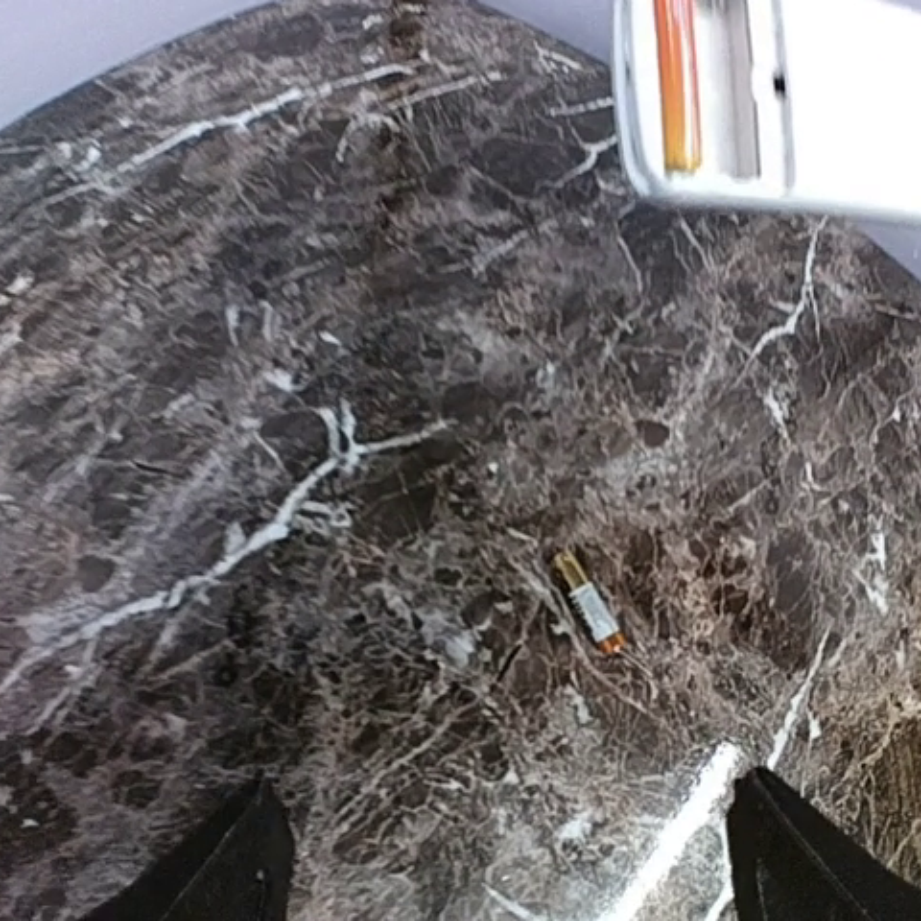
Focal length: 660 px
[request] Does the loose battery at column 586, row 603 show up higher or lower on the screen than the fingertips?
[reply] higher
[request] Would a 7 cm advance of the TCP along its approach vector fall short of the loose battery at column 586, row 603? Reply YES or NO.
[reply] YES
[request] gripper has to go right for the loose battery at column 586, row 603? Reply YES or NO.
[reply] YES
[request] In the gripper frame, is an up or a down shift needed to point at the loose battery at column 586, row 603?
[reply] down
